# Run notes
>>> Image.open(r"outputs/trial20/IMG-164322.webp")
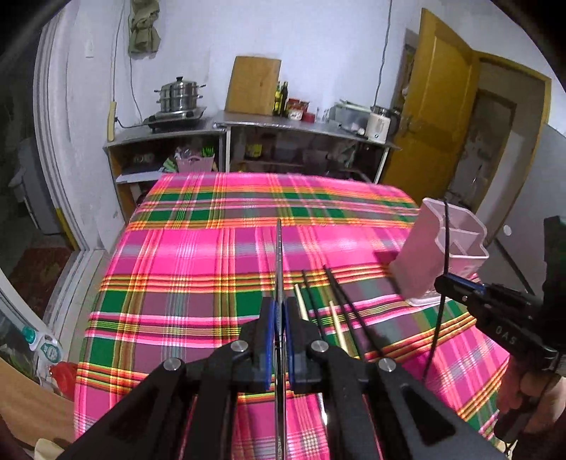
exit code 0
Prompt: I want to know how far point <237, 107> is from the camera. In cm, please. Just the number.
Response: 125.9

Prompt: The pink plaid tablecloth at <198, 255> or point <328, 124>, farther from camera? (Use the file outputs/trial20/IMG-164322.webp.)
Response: point <328, 124>

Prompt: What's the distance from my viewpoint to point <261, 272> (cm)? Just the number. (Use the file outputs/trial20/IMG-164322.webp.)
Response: 31.0

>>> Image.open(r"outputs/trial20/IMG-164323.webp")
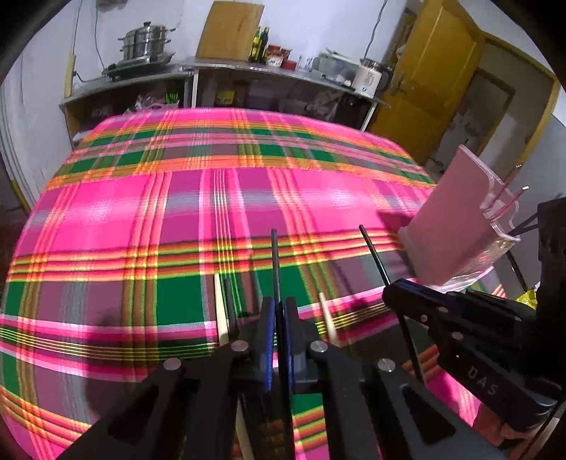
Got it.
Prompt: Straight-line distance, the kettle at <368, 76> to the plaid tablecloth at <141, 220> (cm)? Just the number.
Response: 130.5

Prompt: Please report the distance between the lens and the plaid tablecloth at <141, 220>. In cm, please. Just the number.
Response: 17.0

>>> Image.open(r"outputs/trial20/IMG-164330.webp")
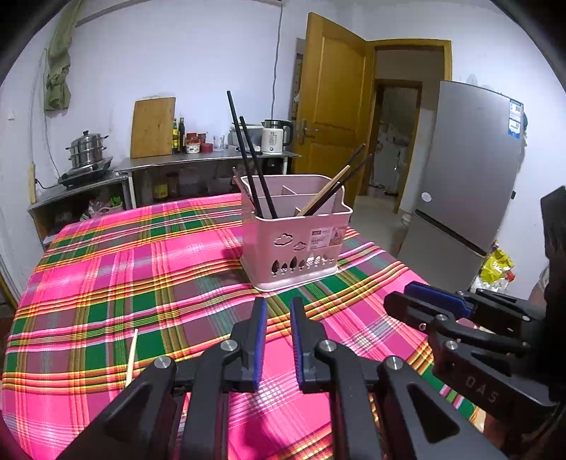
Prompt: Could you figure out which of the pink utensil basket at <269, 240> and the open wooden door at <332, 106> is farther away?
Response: open wooden door

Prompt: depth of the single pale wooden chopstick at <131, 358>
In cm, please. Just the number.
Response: 18.1

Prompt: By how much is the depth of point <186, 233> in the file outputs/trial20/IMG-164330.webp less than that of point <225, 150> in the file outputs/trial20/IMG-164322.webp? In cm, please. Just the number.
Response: 67.4

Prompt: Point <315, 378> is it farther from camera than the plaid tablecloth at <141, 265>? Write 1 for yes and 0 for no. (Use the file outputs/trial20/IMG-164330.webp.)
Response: 0

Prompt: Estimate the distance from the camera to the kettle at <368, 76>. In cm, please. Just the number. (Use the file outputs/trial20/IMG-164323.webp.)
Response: 85.4

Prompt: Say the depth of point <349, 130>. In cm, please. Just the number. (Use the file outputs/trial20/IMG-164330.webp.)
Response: 165.6

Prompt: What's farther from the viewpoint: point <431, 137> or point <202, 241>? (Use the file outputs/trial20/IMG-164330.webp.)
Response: point <431, 137>

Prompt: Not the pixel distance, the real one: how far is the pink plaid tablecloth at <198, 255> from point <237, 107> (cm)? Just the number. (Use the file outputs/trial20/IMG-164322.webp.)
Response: 137.0

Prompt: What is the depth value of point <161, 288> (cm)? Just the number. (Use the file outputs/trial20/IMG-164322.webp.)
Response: 26.2

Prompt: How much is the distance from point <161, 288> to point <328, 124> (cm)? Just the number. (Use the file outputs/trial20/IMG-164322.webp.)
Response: 150.7

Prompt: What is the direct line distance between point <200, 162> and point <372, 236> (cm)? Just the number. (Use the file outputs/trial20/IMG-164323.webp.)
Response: 22.0

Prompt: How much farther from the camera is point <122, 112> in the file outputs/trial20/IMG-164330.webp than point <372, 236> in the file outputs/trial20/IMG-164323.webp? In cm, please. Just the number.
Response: 78.4

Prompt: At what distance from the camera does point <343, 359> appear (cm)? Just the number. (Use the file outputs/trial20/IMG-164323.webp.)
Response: 7.1

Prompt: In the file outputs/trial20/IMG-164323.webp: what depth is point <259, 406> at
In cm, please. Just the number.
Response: 11.1

